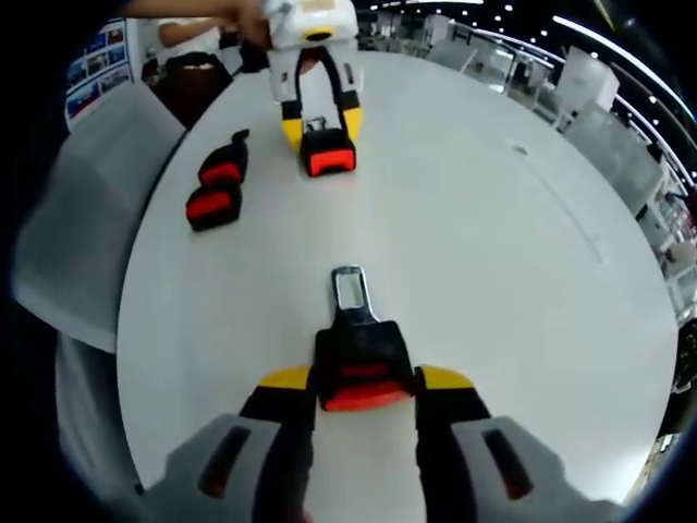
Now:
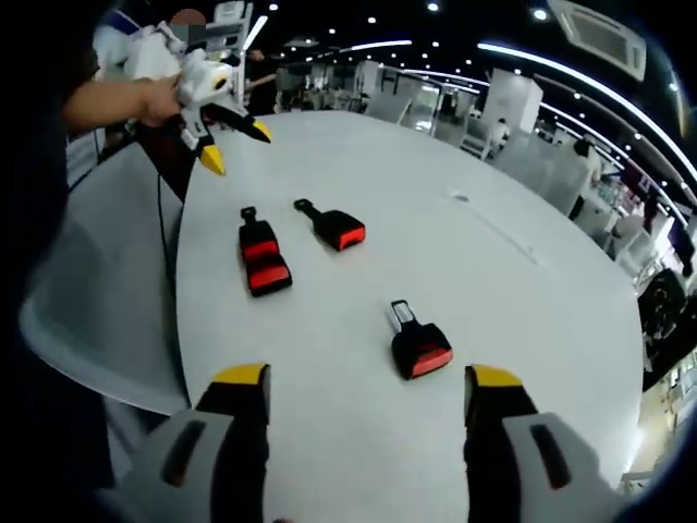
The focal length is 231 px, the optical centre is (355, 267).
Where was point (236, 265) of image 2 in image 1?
hidden
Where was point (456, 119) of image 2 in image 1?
[528, 88]
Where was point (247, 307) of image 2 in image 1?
[182, 243]
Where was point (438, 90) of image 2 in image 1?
[512, 57]
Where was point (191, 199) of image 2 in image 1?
[197, 128]
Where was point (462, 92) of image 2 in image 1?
[536, 63]
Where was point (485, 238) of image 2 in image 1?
[541, 204]
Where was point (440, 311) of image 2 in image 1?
[439, 295]
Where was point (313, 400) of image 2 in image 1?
[199, 376]
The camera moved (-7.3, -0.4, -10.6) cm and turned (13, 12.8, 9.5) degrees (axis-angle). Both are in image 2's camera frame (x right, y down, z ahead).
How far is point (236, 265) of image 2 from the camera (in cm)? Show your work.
Match in image 1: hidden, so can't triangulate
Estimated depth ≈ 28.2 cm
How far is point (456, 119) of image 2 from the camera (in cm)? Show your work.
Match in image 1: (528, 88)
Lens distortion: too large to triangulate
Estimated depth ≈ 391.6 cm
